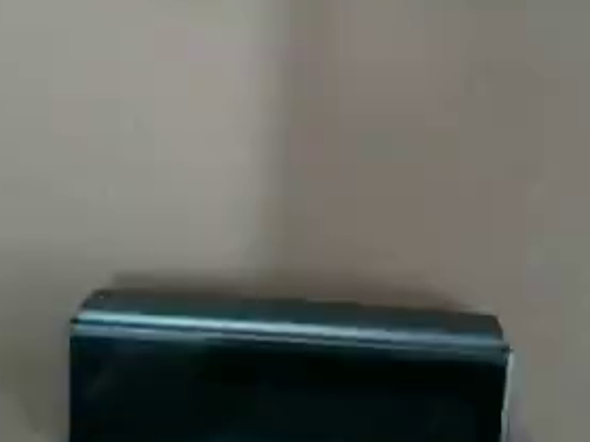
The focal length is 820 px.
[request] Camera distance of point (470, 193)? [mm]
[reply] 140 mm
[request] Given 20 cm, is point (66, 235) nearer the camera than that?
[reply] yes
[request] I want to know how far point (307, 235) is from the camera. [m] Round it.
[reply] 0.14 m
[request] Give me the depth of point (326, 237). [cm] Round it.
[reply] 14 cm
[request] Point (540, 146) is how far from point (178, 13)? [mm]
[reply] 65 mm
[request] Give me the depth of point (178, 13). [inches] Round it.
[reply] 6 in
